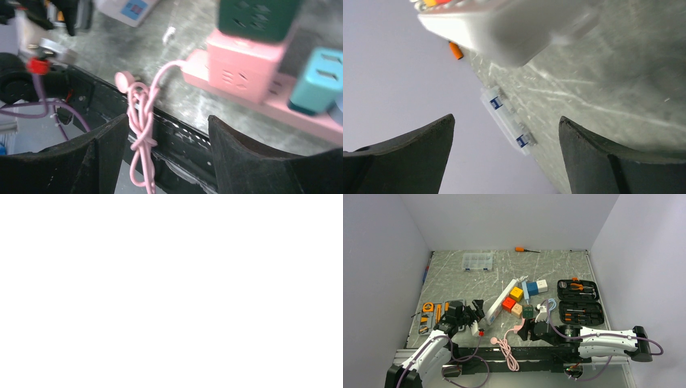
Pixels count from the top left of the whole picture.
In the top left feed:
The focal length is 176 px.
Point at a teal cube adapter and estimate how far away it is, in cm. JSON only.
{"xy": [319, 81], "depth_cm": 12.8}
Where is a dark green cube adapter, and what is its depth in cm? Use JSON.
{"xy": [258, 18], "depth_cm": 12.4}
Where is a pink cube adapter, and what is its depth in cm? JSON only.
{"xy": [238, 68], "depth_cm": 15.4}
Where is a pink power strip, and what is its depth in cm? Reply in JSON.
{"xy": [283, 111], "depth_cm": 17.0}
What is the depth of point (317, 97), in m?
0.136
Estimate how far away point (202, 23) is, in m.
0.254
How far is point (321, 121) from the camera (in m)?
0.156
